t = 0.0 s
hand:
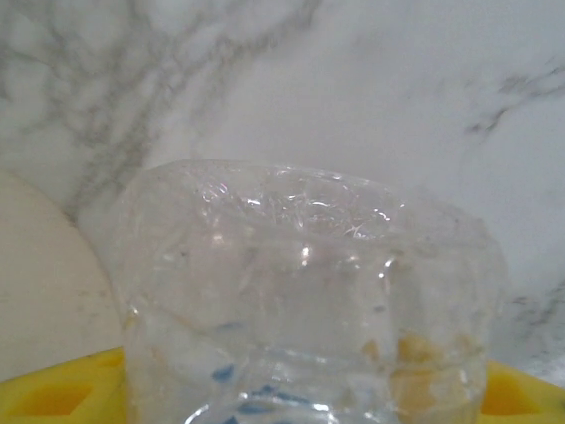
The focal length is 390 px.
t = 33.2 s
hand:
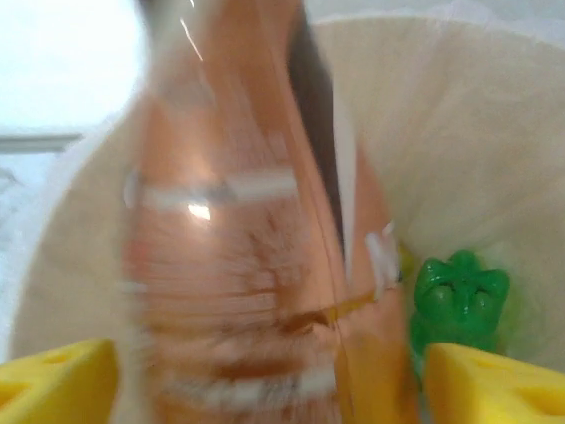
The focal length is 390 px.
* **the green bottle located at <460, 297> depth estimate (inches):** 10.5
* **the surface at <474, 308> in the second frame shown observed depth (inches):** 10.3
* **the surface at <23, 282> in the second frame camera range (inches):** 5.8
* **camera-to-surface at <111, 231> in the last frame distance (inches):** 7.4
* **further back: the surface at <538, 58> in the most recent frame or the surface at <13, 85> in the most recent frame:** surface at <13, 85> in the most recent frame
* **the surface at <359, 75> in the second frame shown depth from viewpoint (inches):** 8.4
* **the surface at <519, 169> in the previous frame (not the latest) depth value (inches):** 6.2
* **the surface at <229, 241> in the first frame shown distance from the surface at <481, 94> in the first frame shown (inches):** 4.6
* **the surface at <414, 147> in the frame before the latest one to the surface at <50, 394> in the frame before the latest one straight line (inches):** 5.8
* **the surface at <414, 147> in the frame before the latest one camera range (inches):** 6.4
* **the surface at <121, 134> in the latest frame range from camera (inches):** 7.1
